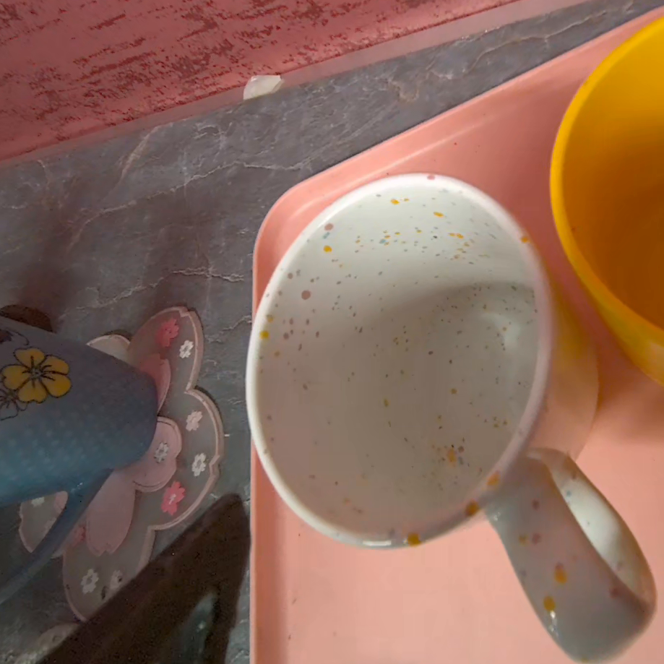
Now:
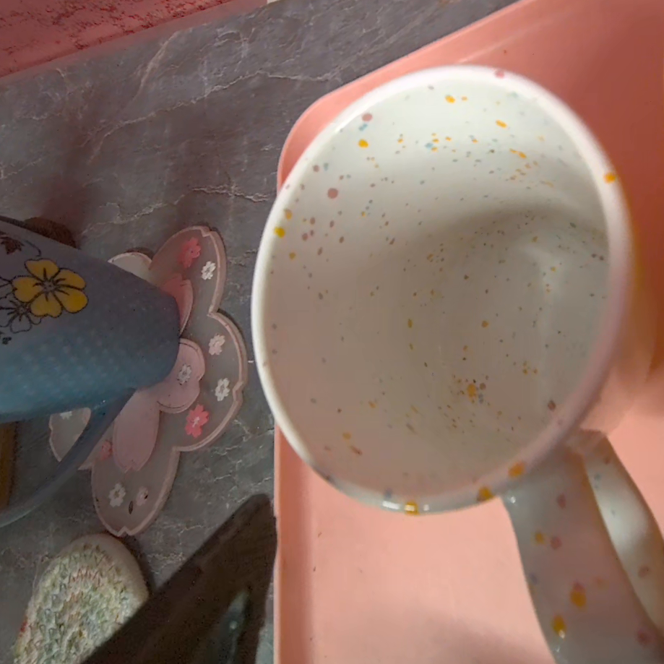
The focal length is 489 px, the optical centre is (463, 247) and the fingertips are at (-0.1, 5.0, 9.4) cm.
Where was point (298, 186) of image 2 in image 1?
[276, 292]
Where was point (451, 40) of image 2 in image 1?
[408, 135]
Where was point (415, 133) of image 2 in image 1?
[369, 233]
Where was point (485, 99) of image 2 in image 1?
[422, 197]
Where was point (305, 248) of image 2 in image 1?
[287, 346]
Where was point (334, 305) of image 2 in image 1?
[317, 394]
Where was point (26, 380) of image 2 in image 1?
[9, 466]
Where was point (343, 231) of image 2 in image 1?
[318, 326]
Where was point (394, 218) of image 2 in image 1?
[360, 308]
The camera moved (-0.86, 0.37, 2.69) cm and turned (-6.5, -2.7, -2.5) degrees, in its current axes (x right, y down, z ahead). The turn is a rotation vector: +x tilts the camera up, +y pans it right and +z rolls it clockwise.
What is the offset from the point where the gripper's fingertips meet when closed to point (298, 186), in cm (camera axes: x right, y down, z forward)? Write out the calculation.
Same point in image 1: (276, 292)
Lens distortion: small, but non-square pixels can throw off triangulation
Estimated depth ≈ 12.2 cm
Right of the camera = (x - centre x) × depth / focal length = (298 - 463) × 12.2 / 489 = -4.1 cm
Down from the camera = (y - centre y) × depth / focal length = (186 - 247) × 12.2 / 489 = -1.5 cm
From the fingertips = (right, down, depth) - fingertips = (-4.1, -1.5, 12.2) - (-0.1, 5.0, 9.4) = (-4.0, -6.5, 2.8) cm
Is that point where the fingertips would close? no
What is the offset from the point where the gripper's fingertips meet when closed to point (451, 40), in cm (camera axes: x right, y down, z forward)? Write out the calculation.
Same point in image 1: (408, 135)
Lens distortion: small, but non-square pixels can throw off triangulation
Estimated depth ≈ 22.5 cm
Right of the camera ≈ -0.6 cm
Down from the camera ≈ -9.0 cm
From the fingertips = (right, down, depth) - fingertips = (-0.6, -9.0, 22.5) - (-0.1, 5.0, 9.4) = (-0.5, -14.0, 13.1) cm
Is that point where the fingertips would close? no
